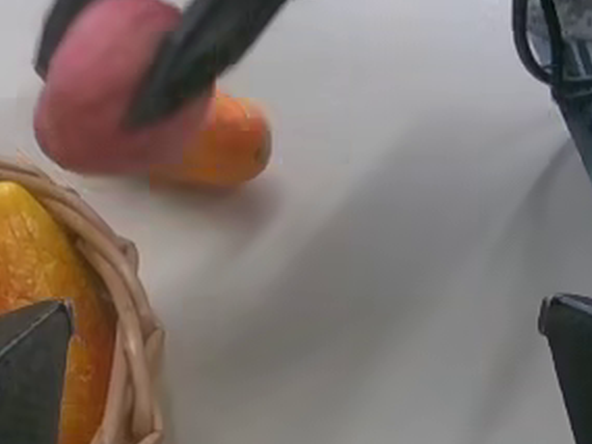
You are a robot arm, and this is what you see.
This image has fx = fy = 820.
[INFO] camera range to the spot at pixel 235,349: 33.1 cm
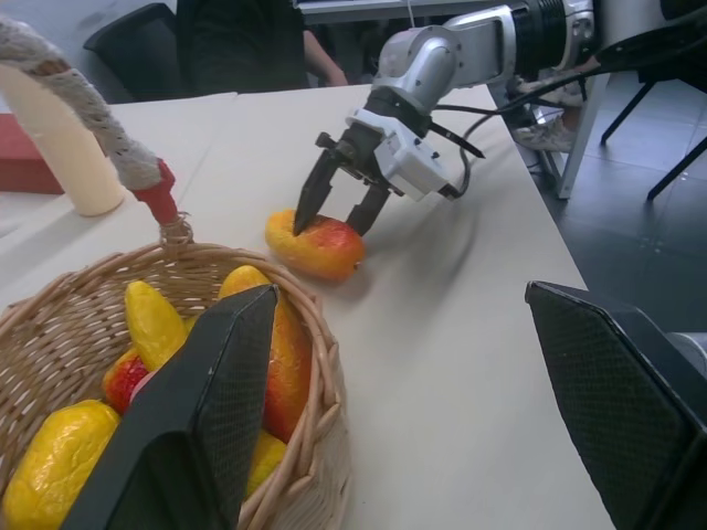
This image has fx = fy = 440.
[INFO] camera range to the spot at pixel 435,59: 33.9 cm
